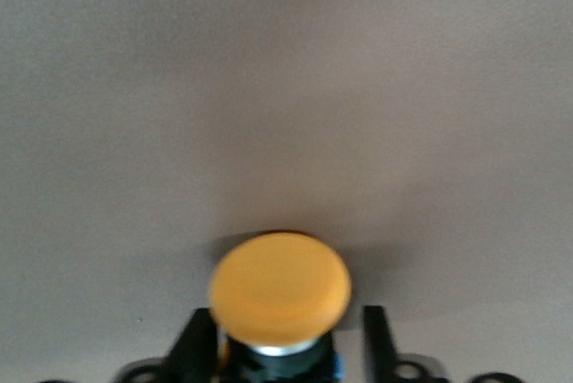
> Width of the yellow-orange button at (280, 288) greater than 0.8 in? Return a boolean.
True
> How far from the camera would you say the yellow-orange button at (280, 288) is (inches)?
Around 5.0 in.
